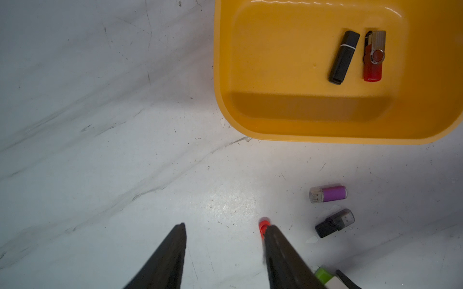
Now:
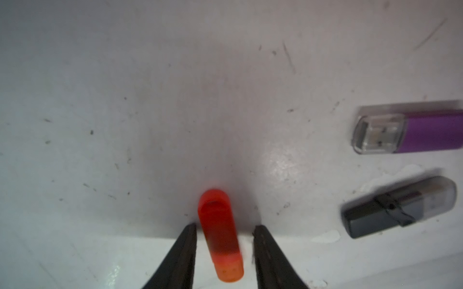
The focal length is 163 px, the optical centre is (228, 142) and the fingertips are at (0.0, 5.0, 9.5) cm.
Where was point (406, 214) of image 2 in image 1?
[337, 225]
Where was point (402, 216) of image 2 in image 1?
[336, 226]
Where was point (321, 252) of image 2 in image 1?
[311, 248]
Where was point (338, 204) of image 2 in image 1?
[312, 223]
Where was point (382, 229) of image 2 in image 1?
[332, 232]
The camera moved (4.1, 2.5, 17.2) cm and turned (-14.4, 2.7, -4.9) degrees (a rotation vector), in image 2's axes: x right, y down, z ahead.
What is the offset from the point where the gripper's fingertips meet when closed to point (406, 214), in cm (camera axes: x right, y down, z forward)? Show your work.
Match in image 1: (337, 225)
Lens distortion: small
With the camera's turn undone = (337, 225) rotated by (14.4, -2.7, 4.9) degrees = (312, 184)
Disparity in x = 312 − 406 = -94 px
Pixels from centre = 312 − 228 = 84 px
Depth = (focal length × move right − pixels from centre × move ahead) / disparity = (163 × 4.1 − 84 × 17.2) / (-94) = (668.3 − 1444.8) / (-94) = -776.5 / (-94) = 8.3 cm
Right of the camera ≈ 9.1 cm
Down from the camera ≈ 3.4 cm
Offset = (right, down, depth) − fingertips = (9.1, 3.4, 8.3) − (0.0, 5.0, 9.5) = (9.1, -1.6, -1.2) cm
Is that point where the fingertips would close? no
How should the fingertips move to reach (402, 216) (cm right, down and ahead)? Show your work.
Match in image 1: (336, 226)
Lens distortion: small
With the camera's turn undone = (336, 226) rotated by (14.4, -2.7, 4.9) degrees = (311, 185)
Disparity in x = 311 − 402 = -91 px
Pixels from centre = 311 − 228 = 83 px
Depth = (focal length × move right − pixels from centre × move ahead) / disparity = (163 × 4.1 − 83 × 17.2) / (-91) = (668.3 − 1427.6) / (-91) = -759.3 / (-91) = 8.3 cm
Right of the camera ≈ 8.9 cm
Down from the camera ≈ 3.6 cm
Offset = (right, down, depth) − fingertips = (8.9, 3.6, 8.3) − (0.0, 5.0, 9.5) = (8.9, -1.4, -1.2) cm
Is that point where the fingertips would close? no
